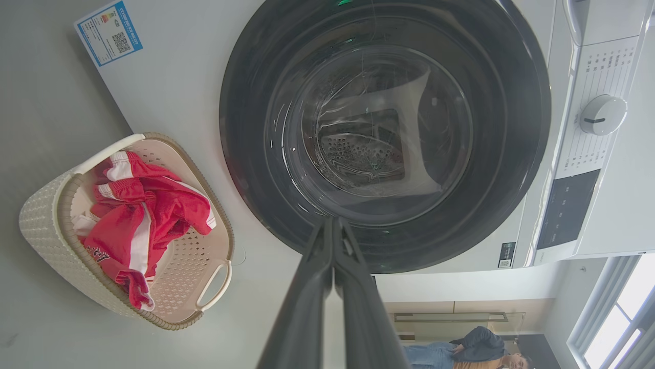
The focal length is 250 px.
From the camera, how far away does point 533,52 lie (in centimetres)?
28.2

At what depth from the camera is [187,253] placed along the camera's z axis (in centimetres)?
41.5

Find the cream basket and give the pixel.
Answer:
(41,231)

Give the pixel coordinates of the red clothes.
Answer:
(138, 216)

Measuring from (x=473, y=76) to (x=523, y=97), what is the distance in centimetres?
6.6

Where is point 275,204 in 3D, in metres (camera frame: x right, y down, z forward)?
(-0.093, 0.014, 0.437)

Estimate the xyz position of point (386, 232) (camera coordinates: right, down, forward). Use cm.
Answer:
(10.6, 6.7, 45.3)

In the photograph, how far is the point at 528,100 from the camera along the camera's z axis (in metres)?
0.305

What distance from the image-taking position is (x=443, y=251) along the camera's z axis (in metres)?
0.415

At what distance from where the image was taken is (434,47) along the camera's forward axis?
0.323 m

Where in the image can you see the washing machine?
(169,87)

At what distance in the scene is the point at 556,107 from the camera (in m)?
0.350

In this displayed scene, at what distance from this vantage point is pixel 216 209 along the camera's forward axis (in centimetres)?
40.2

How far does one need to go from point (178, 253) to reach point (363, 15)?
45.3cm

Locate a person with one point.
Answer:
[476, 348]

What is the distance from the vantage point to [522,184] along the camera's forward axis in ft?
1.140

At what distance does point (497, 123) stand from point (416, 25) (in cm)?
16.8
